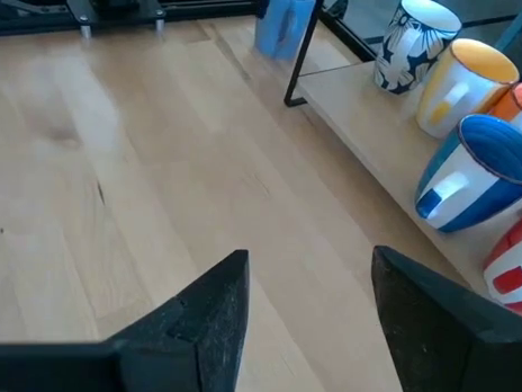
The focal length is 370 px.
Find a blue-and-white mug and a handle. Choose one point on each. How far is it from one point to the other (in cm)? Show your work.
Blue-and-white mug: at (486, 168), depth ≈ 30.6 cm
Handle: at (453, 184), depth ≈ 32.0 cm
Gap in the image plane ≈ 2.5 cm
Depth gap = 32.0 - 30.6 = 1.4 cm
Distance = √(gap in the image plane² + depth gap²) = √(2.5² + 1.4²) = 2.9 cm
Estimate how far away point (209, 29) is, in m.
0.593
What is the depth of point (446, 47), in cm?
45.4
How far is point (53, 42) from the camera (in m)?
0.489
